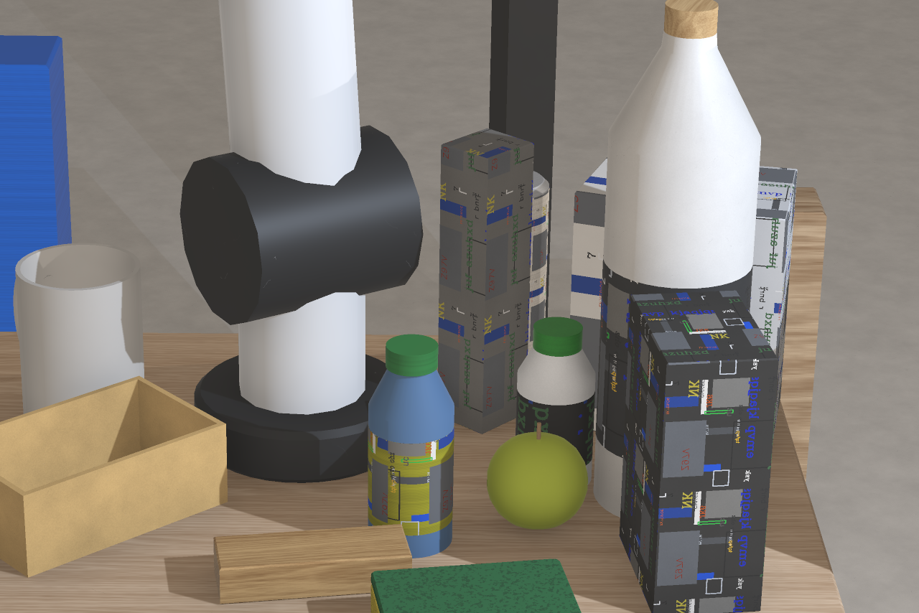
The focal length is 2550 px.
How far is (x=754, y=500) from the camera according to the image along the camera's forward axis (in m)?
1.41

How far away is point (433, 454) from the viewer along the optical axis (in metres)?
1.46

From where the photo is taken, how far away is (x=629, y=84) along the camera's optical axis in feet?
15.78

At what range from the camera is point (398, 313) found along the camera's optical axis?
380.6cm

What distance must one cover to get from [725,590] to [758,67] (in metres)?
3.58

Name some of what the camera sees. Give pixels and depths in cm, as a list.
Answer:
- box [697, 451]: 138.7 cm
- block [306, 562]: 143.0 cm

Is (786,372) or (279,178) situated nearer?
(279,178)

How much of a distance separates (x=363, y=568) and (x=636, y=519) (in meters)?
0.16

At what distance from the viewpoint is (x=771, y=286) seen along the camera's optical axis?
1.56 meters

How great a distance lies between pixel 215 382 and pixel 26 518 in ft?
0.69

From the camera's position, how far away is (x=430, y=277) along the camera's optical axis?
3.93 metres

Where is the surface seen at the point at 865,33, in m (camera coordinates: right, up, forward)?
(0.817, 0.550, 5.132)

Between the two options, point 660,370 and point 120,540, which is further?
point 120,540

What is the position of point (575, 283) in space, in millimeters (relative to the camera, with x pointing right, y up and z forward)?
(73, 15, 1605)

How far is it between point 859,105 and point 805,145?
25.4 centimetres

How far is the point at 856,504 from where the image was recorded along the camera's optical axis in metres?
3.27

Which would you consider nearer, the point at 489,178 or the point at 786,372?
the point at 489,178

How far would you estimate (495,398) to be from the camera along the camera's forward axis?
163.3cm
